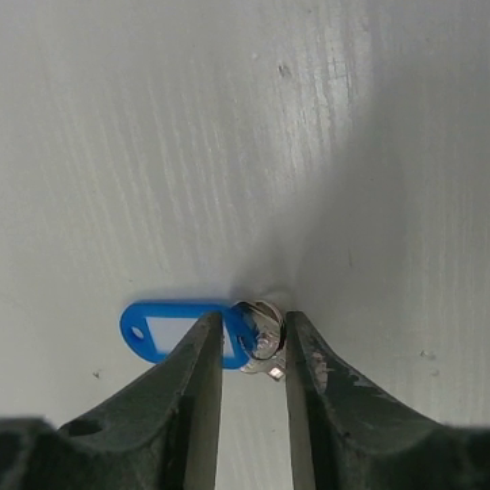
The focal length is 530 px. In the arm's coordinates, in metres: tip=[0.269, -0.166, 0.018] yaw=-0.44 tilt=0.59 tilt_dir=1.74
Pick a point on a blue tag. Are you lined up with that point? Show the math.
Blue tag: pixel (153, 326)
Where the gripper would land: (255, 317)
Gap right in the image ≈ -0.036 m
Gap up in the image ≈ -0.010 m
Image right, in the arm's axes = (cos(yaw), sin(yaw)) = (cos(-0.44), sin(-0.44)) = (0.905, -0.426)
Image up, in the arm's axes = (-sin(yaw), cos(yaw)) = (0.426, 0.905)
Move = gap right · image right + gap up · image up = -0.036 · (0.905, -0.426) + (-0.010) · (0.426, 0.905) = (-0.037, 0.006) m
New position = tip + move = (0.269, -0.166) + (-0.037, 0.006) = (0.232, -0.160) m
Length of the move = √((-0.037)² + 0.006²) = 0.037 m
Lined up (within 0.02 m)? 0.037 ≥ 0.02, so no
